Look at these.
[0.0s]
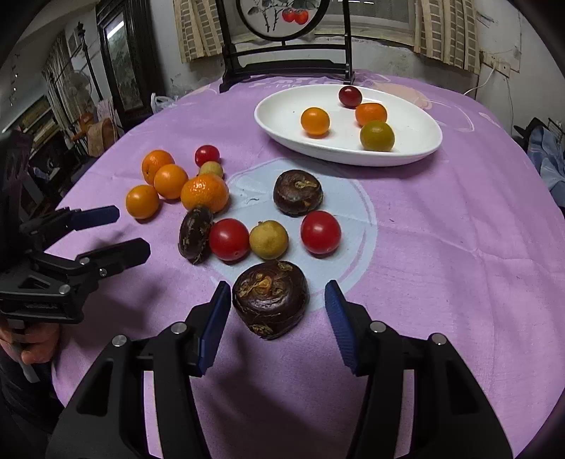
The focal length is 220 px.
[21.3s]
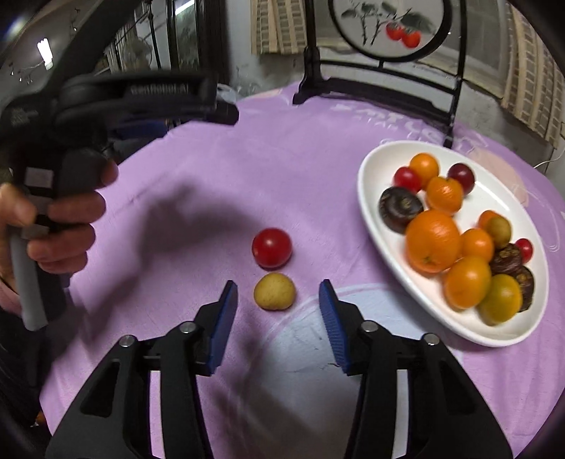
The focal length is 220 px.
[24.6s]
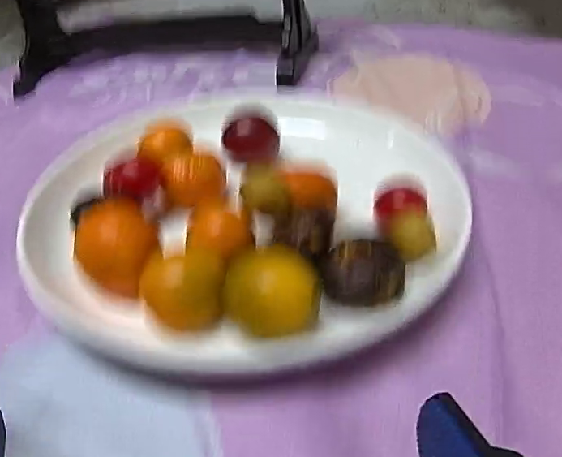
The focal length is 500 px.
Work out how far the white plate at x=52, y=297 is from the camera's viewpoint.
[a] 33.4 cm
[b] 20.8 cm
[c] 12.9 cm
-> [b] 20.8 cm
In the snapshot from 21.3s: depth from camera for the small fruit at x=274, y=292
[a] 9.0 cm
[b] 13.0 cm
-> [b] 13.0 cm
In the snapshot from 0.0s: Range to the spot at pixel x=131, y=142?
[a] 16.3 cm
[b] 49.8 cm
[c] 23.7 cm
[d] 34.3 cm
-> [d] 34.3 cm
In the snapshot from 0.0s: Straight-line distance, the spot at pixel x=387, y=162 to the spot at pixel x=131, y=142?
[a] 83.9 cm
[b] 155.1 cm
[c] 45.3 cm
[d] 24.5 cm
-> [c] 45.3 cm
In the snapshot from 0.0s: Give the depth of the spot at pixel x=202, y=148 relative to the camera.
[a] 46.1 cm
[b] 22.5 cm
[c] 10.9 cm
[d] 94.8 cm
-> [b] 22.5 cm
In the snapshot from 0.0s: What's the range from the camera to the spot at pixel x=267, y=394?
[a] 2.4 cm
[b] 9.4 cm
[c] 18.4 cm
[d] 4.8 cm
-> [b] 9.4 cm
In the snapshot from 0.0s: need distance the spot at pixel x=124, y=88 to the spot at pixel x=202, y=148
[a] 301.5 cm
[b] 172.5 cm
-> [b] 172.5 cm
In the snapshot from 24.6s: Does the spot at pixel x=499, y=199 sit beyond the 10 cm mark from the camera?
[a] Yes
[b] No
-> [a] Yes
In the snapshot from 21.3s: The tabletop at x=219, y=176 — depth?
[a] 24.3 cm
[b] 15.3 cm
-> [a] 24.3 cm
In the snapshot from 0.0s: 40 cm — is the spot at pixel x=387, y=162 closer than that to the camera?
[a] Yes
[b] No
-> [a] Yes
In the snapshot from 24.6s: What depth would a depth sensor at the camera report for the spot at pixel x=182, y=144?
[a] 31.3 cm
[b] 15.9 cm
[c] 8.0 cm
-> [a] 31.3 cm
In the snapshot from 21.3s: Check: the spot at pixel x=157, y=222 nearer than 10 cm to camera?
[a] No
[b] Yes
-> [a] No
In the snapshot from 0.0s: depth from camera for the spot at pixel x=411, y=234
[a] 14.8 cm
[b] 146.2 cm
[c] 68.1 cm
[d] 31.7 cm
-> [a] 14.8 cm
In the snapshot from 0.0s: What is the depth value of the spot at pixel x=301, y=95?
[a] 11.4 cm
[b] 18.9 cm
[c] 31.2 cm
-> [c] 31.2 cm
